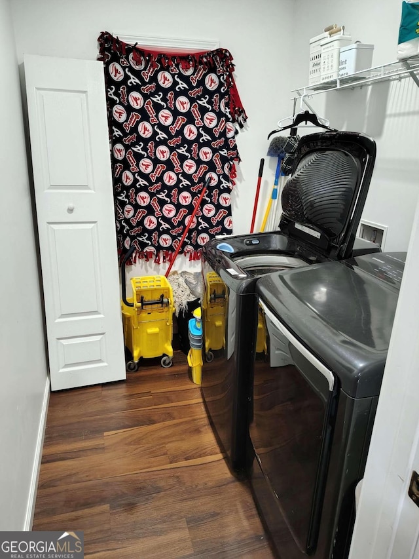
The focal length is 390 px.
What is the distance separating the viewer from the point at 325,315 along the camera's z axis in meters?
1.09

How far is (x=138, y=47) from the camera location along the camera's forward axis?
2.59 meters

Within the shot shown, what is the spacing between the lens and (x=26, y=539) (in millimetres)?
1396

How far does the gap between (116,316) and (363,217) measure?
1592 millimetres

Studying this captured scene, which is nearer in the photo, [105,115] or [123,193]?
[105,115]

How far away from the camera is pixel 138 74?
8.54 feet

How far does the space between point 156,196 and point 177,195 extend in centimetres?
15

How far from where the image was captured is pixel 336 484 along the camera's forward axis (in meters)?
0.99

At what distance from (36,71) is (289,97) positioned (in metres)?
1.77

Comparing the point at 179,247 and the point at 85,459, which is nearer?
the point at 85,459

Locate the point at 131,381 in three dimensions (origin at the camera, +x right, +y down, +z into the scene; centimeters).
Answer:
(-52, 68, 263)

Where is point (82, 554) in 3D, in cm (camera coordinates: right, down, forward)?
(-48, 103, 147)

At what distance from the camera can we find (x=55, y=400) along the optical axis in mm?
2426

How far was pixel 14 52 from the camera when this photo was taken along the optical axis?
2.20 m

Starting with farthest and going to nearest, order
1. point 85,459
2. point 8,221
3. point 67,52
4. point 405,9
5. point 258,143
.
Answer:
point 258,143 → point 67,52 → point 85,459 → point 8,221 → point 405,9

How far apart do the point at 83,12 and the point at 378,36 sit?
5.72 feet

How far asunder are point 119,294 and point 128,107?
1255 millimetres

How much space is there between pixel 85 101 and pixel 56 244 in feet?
2.69

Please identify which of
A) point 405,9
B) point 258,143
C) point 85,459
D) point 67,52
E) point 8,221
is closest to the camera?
point 405,9

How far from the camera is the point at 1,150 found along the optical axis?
5.29ft

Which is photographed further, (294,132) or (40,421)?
(294,132)

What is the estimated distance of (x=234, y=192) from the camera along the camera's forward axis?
306 centimetres

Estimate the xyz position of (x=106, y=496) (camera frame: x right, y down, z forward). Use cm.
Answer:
(-46, 96, 175)
